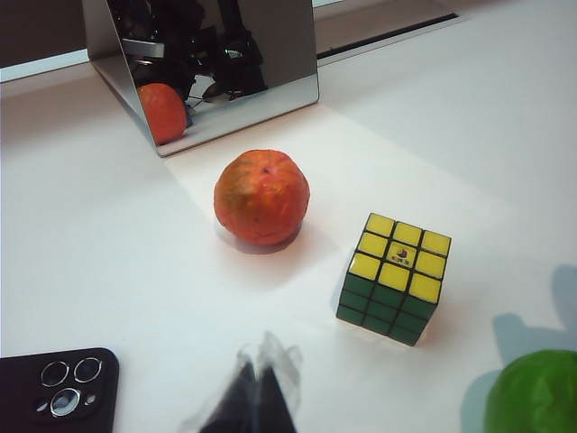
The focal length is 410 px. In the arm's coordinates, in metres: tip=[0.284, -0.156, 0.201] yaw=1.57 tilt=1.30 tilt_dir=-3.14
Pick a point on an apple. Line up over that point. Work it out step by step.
Apple: pixel (535, 396)
Spot straight below the gripper: below the picture
Error right in the picture: about 0.140 m
Error up in the picture: about 0.054 m
Picture right, in the arm's axes = (cos(yaw), sin(yaw)) = (cos(1.57), sin(1.57)) = (0.001, 1.000)
Picture up, in the arm's axes = (-sin(yaw), cos(yaw)) = (-1.000, 0.001)
Move = error right * picture right + error up * picture up = 0.140 * (0.001, 1.000) + 0.054 * (-1.000, 0.001) = (-0.054, 0.140) m
Target = tip + move = (0.284, -0.156) + (-0.054, 0.140) = (0.230, -0.016) m
Length of the move = sqrt((-0.054)^2 + 0.140^2) = 0.150 m
Lined up already (within 0.02 m)? 0.150 >= 0.02, so no
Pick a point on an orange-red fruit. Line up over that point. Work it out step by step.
Orange-red fruit: pixel (261, 198)
Spot straight below the gripper: below the picture
Error right in the picture: about -0.018 m
Error up in the picture: about 0.175 m
Picture right, in the arm's axes = (cos(yaw), sin(yaw)) = (cos(1.57), sin(1.57)) = (0.001, 1.000)
Picture up, in the arm's axes = (-sin(yaw), cos(yaw)) = (-1.000, 0.001)
Move = error right * picture right + error up * picture up = -0.018 * (0.001, 1.000) + 0.175 * (-1.000, 0.001) = (-0.175, -0.018) m
Target = tip + move = (0.284, -0.156) + (-0.175, -0.018) = (0.109, -0.174) m
Length of the move = sqrt((-0.175)^2 + (-0.018)^2) = 0.176 m
Lined up already (within 0.02 m)? 0.176 >= 0.02, so no
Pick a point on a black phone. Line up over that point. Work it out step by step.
Black phone: pixel (54, 387)
Spot straight below the gripper: below the picture
Error right in the picture: about -0.138 m
Error up in the picture: about 0.062 m
Picture right, in the arm's axes = (cos(yaw), sin(yaw)) = (cos(1.57), sin(1.57)) = (0.001, 1.000)
Picture up, in the arm's axes = (-sin(yaw), cos(yaw)) = (-1.000, 0.001)
Move = error right * picture right + error up * picture up = -0.138 * (0.001, 1.000) + 0.062 * (-1.000, 0.001) = (-0.062, -0.138) m
Target = tip + move = (0.284, -0.156) + (-0.062, -0.138) = (0.222, -0.294) m
Length of the move = sqrt((-0.062)^2 + (-0.138)^2) = 0.151 m
Lined up already (within 0.02 m)? 0.151 >= 0.02, so no
